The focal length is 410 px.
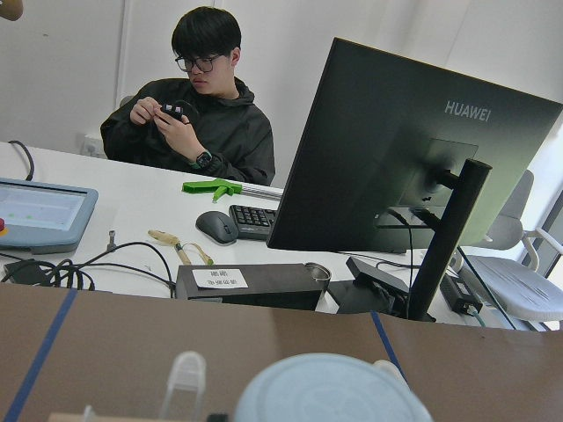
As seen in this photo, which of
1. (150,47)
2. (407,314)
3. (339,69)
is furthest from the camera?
(150,47)

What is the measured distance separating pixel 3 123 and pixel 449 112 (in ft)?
7.60

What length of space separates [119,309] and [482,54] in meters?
1.79

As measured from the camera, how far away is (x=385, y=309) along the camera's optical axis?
0.72m

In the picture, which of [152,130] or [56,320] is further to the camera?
[152,130]

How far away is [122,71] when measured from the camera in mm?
2128

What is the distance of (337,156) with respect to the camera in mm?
575

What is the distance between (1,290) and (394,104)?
541 mm

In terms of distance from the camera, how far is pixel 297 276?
0.70 metres

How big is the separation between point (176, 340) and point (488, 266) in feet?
5.70

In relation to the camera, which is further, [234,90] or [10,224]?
[234,90]

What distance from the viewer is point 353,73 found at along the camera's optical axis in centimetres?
51.7

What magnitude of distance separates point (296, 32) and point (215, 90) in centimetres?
112.6

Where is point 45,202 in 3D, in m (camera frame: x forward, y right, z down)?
(0.780, -0.455, -0.014)

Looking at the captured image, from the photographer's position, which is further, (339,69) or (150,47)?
(150,47)

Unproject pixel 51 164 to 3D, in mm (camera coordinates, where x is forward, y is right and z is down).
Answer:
(994, -565, -110)

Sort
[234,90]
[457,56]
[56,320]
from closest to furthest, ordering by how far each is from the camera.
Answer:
[56,320] < [234,90] < [457,56]

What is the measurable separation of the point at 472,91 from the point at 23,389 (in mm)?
672

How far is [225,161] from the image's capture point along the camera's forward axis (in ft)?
4.07

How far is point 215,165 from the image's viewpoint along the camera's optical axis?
119.9 centimetres

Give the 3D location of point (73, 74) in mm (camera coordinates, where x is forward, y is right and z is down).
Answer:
(2091, -1077, -698)

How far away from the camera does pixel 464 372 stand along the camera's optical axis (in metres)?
0.53

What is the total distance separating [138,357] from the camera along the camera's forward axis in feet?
1.39
